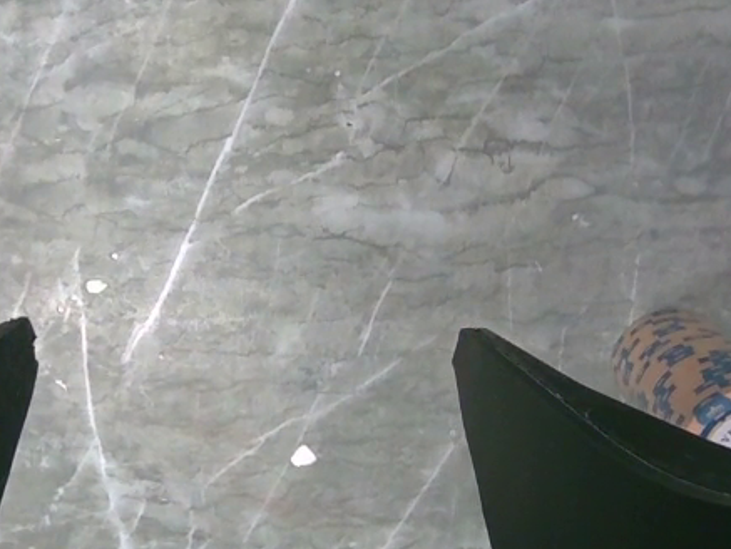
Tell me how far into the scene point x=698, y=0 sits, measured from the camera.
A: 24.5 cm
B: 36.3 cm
A
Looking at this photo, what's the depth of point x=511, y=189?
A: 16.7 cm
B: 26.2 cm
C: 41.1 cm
B
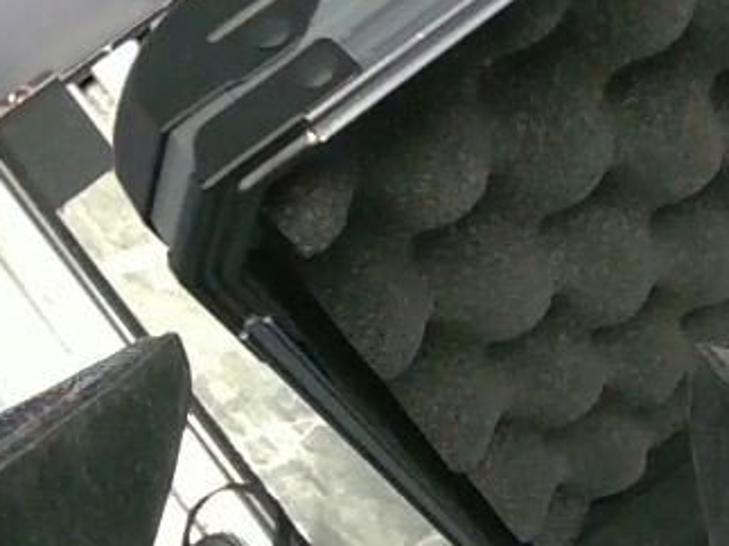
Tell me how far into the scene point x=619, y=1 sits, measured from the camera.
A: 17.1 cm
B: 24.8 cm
A
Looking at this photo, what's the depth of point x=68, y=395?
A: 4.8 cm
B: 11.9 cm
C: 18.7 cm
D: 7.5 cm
B
